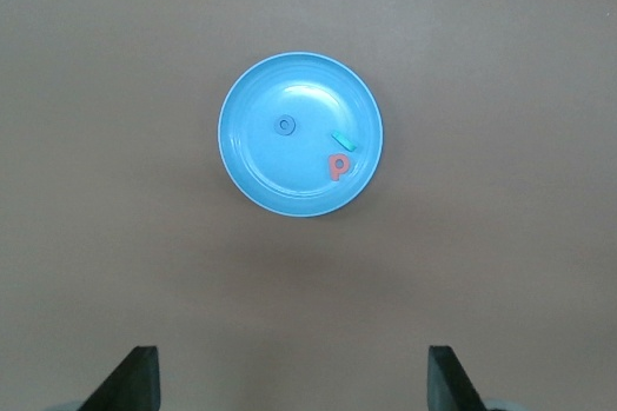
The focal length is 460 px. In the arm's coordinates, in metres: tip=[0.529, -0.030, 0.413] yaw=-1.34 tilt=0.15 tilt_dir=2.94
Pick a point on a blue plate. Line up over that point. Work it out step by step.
Blue plate: at (286, 179)
Spot straight below the gripper: (336, 157)
Gap right in the image ≈ -0.064 m
Gap up in the image ≈ -0.028 m
Image right, in the arm's axes = (cos(yaw), sin(yaw)) = (cos(-1.34), sin(-1.34)) = (0.229, -0.973)
Image up, in the arm's axes = (-sin(yaw), cos(yaw)) = (0.973, 0.229)
Move = gap right × image right + gap up × image up = -0.064 × (0.229, -0.973) + (-0.028) × (0.973, 0.229) = (-0.042, 0.056) m
Target = tip + move = (0.529, -0.030) + (-0.042, 0.056) = (0.487, 0.026) m
Length of the move = √((-0.042)² + 0.056²) = 0.070 m
Lined up before the move (within 0.02 m)? 0.070 ≥ 0.02, so no
